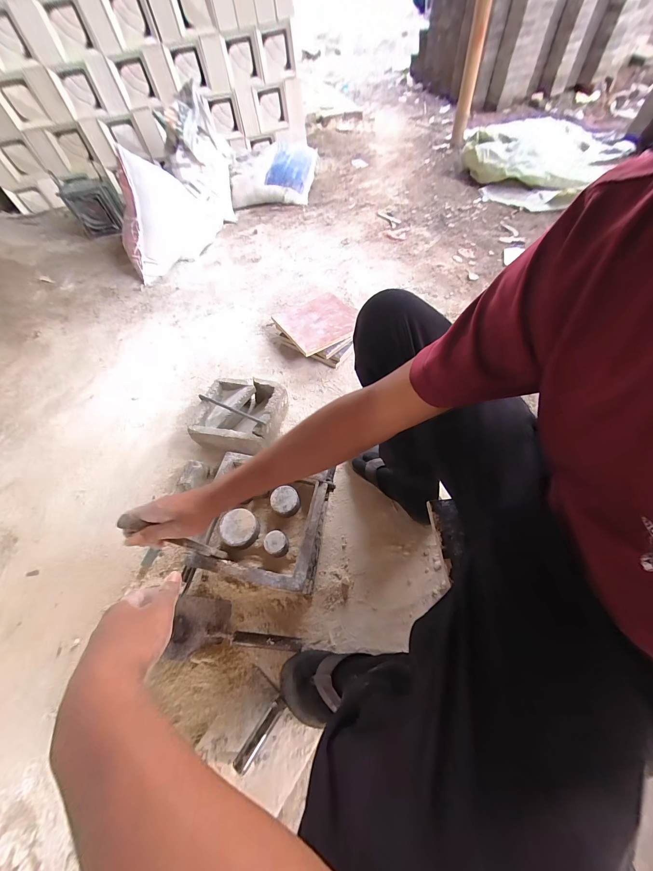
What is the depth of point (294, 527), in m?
0.593
